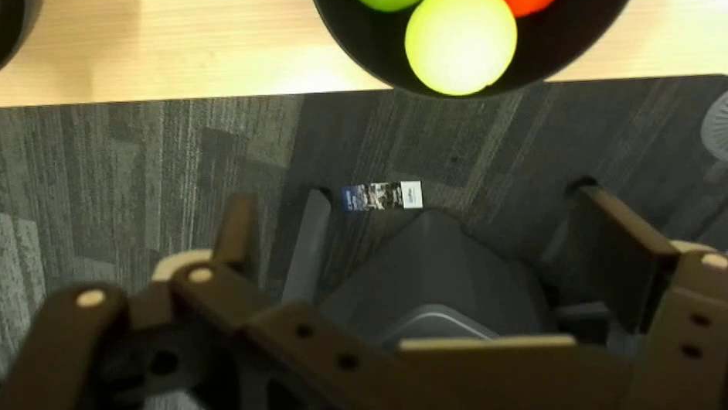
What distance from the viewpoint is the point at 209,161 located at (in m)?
1.493

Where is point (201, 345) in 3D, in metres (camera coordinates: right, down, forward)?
(-0.033, 0.028, 0.112)

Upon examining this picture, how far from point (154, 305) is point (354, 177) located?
1.369 meters

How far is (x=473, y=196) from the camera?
1477 millimetres

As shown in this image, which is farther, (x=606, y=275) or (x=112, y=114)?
(x=112, y=114)

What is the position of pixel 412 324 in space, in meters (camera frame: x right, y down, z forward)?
(0.101, 0.252, 1.209)

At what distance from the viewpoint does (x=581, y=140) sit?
1359mm

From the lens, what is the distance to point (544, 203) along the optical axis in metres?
1.479

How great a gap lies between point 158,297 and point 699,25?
37.7 centimetres

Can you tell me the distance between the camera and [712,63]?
37.6 cm

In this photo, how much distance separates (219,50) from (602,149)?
1.181m

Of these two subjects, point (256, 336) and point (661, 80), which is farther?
point (661, 80)

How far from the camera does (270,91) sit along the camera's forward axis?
41.5 cm

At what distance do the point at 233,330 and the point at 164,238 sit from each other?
1691mm

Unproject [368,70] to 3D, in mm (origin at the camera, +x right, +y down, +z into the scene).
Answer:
(2, -78, 325)

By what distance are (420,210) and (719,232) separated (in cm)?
75.6

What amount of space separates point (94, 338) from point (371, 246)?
1526 millimetres

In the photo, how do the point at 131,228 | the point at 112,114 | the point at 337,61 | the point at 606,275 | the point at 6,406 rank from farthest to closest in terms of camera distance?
the point at 131,228 > the point at 112,114 > the point at 337,61 > the point at 606,275 > the point at 6,406

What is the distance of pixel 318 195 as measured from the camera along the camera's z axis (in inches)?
56.58

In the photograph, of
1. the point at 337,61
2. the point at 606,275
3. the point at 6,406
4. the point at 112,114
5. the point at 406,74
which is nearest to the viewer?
the point at 6,406

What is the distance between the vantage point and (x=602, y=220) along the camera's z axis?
0.152m

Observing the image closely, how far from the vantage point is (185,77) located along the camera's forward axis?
0.414 m

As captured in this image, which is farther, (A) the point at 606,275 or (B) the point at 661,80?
(B) the point at 661,80
